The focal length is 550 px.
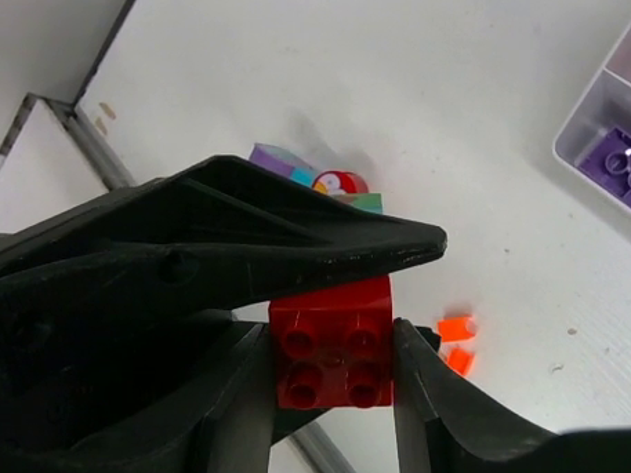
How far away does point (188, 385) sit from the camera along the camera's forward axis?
0.100 metres

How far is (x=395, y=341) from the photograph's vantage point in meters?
0.129

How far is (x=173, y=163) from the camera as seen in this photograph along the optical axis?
555 mm

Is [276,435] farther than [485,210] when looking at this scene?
No

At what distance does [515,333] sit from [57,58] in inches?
24.14

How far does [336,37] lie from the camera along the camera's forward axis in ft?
1.504

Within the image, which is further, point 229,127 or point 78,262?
point 229,127

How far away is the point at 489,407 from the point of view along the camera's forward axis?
84 millimetres

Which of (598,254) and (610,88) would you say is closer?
(610,88)

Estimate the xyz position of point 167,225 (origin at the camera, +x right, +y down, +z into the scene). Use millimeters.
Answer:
(-41, -3, 158)

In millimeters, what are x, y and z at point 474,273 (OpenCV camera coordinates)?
(116, 27, 389)

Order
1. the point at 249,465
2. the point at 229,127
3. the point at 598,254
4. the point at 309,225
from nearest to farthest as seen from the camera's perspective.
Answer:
the point at 249,465
the point at 309,225
the point at 598,254
the point at 229,127

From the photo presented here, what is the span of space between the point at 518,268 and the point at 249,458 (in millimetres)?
311

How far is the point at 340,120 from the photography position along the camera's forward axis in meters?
0.453

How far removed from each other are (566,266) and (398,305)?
128 millimetres

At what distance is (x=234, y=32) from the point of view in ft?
1.697

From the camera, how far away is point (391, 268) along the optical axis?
151mm

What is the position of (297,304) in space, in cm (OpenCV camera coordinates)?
(-0.4, 1.7, 14.0)

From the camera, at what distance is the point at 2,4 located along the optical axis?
1.975 feet

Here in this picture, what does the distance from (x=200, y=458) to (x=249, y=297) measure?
0.066m

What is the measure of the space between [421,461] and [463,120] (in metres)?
0.351

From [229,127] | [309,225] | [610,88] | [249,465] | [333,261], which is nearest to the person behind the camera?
[249,465]

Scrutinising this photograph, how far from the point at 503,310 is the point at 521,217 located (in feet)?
0.221
